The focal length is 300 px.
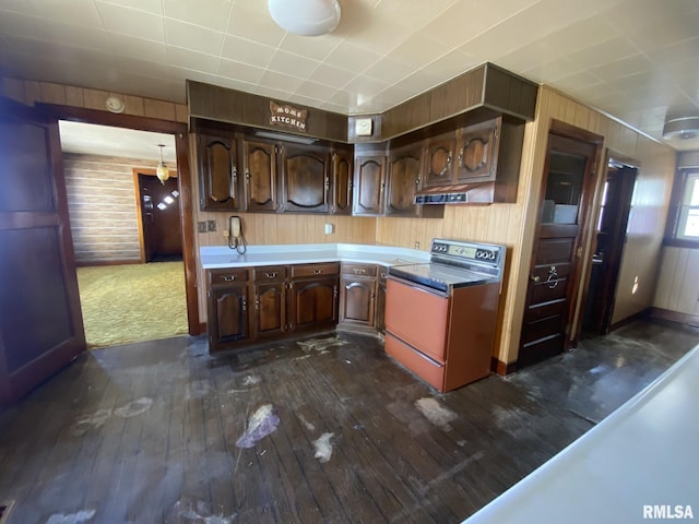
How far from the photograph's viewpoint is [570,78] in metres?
2.12

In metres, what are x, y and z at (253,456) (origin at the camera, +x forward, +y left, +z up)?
(1.70, 0.55, -1.12)

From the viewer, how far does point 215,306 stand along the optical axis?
8.99 feet

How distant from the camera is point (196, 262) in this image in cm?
314

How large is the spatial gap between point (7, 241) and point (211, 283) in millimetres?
1349

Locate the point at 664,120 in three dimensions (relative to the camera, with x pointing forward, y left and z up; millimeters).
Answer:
(2848, -3037, 1363)

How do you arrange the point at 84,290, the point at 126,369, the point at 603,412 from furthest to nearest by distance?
1. the point at 84,290
2. the point at 126,369
3. the point at 603,412

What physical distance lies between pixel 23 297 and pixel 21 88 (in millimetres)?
1743

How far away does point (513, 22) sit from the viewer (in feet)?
5.18

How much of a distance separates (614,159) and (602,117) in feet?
1.52

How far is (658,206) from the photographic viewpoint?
12.6ft

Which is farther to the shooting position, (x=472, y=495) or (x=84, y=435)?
(x=84, y=435)

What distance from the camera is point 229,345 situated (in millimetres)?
2881

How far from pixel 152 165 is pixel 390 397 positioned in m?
7.42

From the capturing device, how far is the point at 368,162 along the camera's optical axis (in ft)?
11.2

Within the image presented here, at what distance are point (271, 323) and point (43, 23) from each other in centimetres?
261

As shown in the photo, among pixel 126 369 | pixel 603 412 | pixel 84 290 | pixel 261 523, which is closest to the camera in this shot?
pixel 261 523

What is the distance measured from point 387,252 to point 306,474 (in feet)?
8.56

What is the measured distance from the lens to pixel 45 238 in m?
2.41

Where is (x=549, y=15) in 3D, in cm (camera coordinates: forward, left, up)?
(151, -102, 126)

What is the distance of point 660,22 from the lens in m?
1.50

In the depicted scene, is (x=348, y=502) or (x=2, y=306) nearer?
(x=348, y=502)
